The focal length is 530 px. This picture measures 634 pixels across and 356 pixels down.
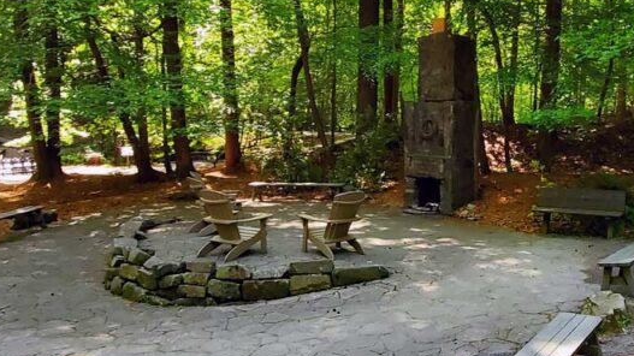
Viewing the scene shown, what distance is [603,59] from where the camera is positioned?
24.0 feet

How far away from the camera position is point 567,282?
5.62 metres

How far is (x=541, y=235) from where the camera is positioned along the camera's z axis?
7983 mm

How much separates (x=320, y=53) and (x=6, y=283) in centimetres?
861

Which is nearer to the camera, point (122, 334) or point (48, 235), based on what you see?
point (122, 334)

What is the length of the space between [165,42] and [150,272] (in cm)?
739

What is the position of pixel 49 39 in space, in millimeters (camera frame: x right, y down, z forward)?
(-5755, -2990, 11873)

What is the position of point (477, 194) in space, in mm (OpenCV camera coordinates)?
(3046, 317, 9959)

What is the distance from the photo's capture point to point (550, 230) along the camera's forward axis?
8.15 metres

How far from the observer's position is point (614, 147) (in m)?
11.5

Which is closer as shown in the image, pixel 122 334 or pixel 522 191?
pixel 122 334

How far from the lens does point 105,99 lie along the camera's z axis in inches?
427

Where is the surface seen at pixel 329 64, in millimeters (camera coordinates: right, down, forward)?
(328, -2807, 13338)

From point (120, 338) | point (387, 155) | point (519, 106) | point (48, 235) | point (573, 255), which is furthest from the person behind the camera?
point (519, 106)

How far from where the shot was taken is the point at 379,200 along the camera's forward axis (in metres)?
11.3

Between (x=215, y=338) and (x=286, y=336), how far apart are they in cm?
64

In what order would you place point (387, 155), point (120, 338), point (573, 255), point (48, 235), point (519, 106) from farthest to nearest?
point (519, 106), point (387, 155), point (48, 235), point (573, 255), point (120, 338)

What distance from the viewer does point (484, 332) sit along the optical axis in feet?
14.4

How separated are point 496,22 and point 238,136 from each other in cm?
776

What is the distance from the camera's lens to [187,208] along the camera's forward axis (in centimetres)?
1082

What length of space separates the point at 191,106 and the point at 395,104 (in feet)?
17.2

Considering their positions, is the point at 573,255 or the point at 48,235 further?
the point at 48,235

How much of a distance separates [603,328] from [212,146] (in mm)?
16833
